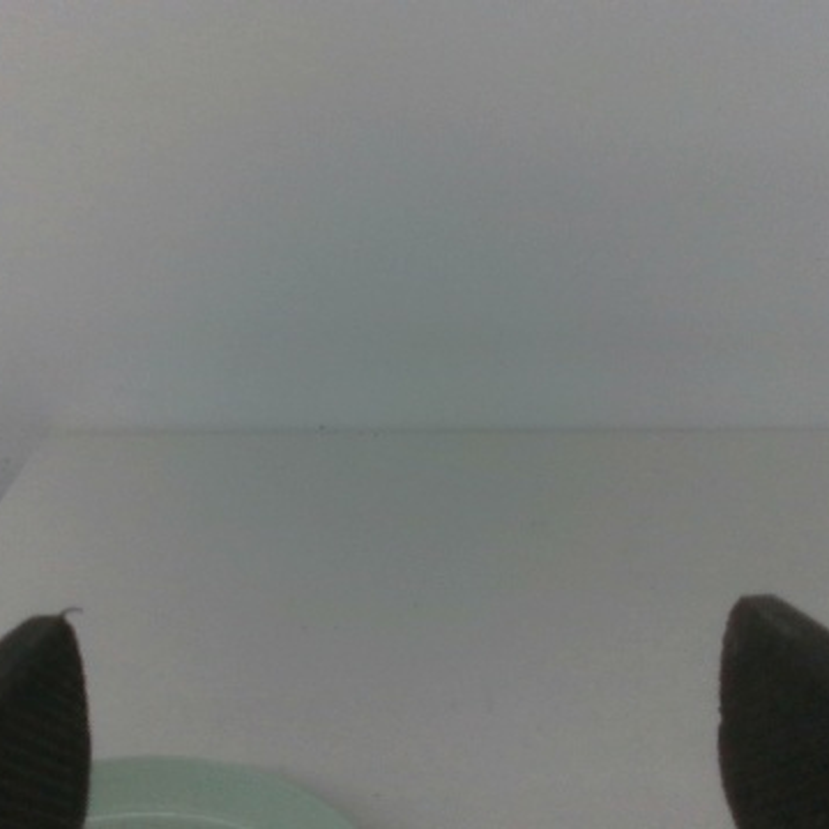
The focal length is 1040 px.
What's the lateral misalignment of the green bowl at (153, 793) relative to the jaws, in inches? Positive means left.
+3.2
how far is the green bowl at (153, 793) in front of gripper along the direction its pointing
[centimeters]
19.7
